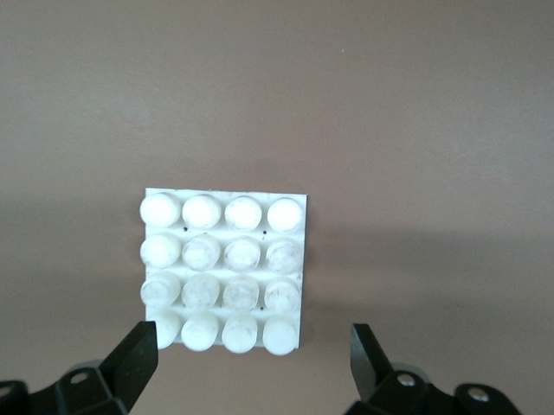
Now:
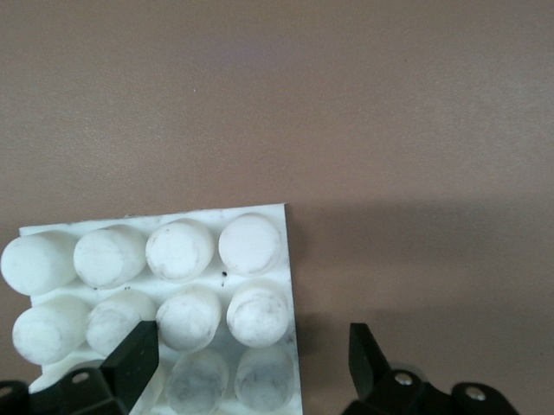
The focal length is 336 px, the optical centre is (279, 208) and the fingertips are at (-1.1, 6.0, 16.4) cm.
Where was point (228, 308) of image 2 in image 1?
[266, 250]
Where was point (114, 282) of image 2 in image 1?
[205, 226]
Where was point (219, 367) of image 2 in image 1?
[256, 286]
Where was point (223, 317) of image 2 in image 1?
[262, 257]
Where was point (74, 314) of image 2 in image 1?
[175, 243]
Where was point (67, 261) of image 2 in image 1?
[176, 211]
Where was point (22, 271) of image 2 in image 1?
[152, 213]
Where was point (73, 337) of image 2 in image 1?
[174, 256]
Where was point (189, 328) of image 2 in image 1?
[244, 258]
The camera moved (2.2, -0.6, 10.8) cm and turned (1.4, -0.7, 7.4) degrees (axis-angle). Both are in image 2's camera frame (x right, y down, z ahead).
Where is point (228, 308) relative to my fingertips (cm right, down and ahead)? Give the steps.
In image 1: (266, 250)
Lens distortion: small
With the camera's turn undone = (266, 250) rotated by (-1.4, 0.7, -7.4) degrees = (276, 259)
Disparity in y = 259 - 308 = -49 px
Pixels from centre = 259 - 208 = 51 px
Depth = (focal length * move down - pixels from centre * move ahead) / disparity = (336 * (-0.6) - 51 * 10.8) / (-49) = (-201.6 - 550.8) / (-49) = -752.4 / (-49) = 15.4 cm
Right of the camera = (x - centre x) * depth / focal length = (228 - 279) * 15.4 / 336 = -2.3 cm
Down from the camera = (y - centre y) * depth / focal length = (308 - 208) * 15.4 / 336 = 4.6 cm
Offset = (right, down, depth) - fingertips = (-2.3, 4.6, 15.4) - (-1.1, 6.0, 16.4) = (-1.2, -1.4, -1.0) cm
Between the fingers? maybe
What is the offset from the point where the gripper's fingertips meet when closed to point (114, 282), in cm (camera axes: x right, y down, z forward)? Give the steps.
In image 1: (205, 226)
Lens distortion: small
With the camera's turn undone = (205, 226) rotated by (-1.4, 0.7, -7.4) degrees = (213, 243)
Disparity in x = 213 - 114 = 99 px
Pixels from centre = 213 - 279 = -66 px
Depth = (focal length * move right - pixels from centre * move ahead) / disparity = (336 * 2.2 - (-66) * 10.8) / 99 = (739.2 - (-712.8)) / 99 = 1452 / 99 = 14.7 cm
Right of the camera = (x - centre x) * depth / focal length = (114 - 279) * 14.7 / 336 = -7.2 cm
Down from the camera = (y - centre y) * depth / focal length = (282 - 208) * 14.7 / 336 = 3.2 cm
Offset = (right, down, depth) - fingertips = (-7.2, 3.2, 14.7) - (-1.1, 6.0, 16.4) = (-6.1, -2.8, -1.7) cm
Between the fingers? no
